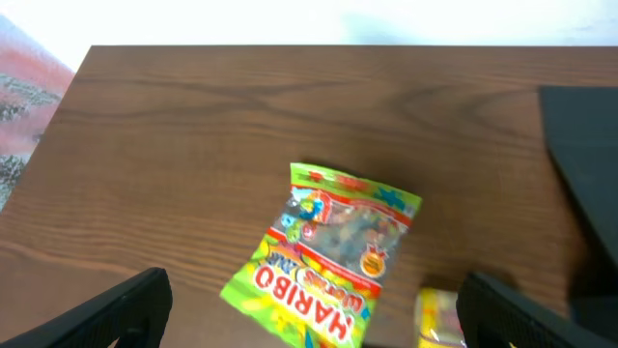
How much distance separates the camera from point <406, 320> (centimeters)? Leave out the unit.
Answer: 30.0
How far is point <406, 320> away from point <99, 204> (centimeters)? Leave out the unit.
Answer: 40.0
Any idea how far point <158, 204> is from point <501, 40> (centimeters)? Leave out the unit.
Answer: 49.2
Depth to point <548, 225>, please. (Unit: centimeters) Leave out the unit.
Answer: 31.2
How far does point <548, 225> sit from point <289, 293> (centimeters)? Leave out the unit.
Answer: 26.9
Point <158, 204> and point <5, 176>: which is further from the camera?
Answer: point <5, 176>
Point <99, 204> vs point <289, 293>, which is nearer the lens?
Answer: point <289, 293>
